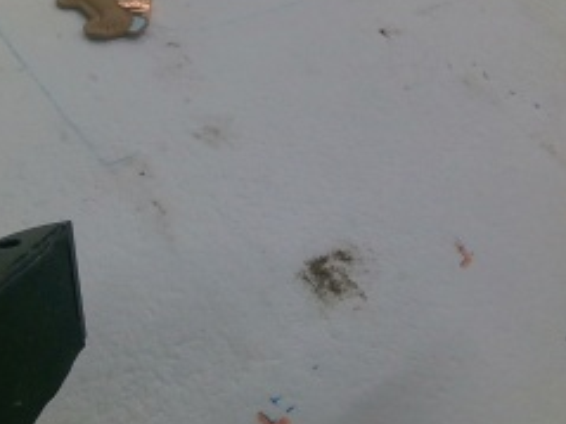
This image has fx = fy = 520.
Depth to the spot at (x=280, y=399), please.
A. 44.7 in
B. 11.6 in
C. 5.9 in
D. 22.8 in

C

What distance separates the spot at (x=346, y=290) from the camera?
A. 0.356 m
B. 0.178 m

B

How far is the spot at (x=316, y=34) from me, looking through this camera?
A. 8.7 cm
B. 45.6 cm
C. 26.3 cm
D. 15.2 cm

C

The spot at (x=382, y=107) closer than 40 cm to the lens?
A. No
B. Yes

B

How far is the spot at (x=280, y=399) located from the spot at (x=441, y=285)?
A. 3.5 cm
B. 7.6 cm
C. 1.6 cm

B

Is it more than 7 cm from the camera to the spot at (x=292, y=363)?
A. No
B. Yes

B

